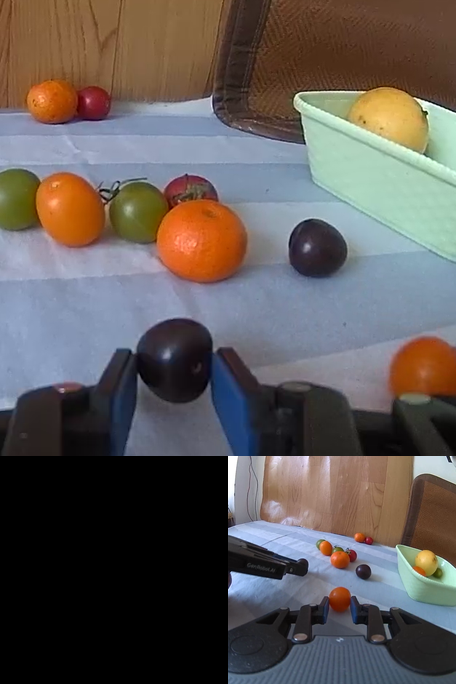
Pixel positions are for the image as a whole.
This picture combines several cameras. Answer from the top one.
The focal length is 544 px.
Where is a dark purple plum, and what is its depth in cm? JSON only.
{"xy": [175, 358], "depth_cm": 14.8}
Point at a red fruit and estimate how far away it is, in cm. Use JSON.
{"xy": [95, 103], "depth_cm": 42.0}
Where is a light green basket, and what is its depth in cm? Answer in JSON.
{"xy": [424, 195], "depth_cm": 28.0}
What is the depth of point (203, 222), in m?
0.225
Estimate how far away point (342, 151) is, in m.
0.319
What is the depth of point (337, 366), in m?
0.199
